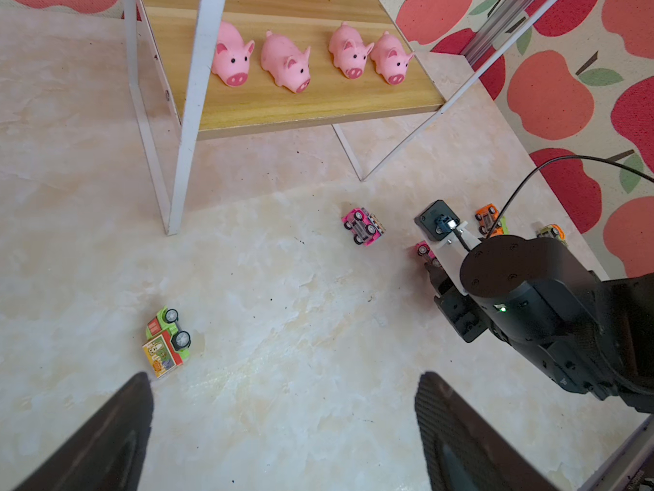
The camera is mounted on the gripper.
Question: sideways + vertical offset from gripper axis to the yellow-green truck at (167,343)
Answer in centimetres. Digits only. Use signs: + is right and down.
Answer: (-10.4, 14.1)

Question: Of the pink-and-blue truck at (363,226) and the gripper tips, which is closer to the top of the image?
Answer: the pink-and-blue truck at (363,226)

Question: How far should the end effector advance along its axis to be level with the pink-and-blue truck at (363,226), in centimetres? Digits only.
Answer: 30.2

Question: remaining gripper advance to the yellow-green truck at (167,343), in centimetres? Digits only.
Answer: 13.7

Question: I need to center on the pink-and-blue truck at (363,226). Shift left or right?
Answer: right

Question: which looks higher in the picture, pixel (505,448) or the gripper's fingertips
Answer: the gripper's fingertips

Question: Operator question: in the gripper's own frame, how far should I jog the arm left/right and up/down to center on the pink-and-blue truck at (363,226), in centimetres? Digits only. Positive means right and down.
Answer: (10.0, 13.0)

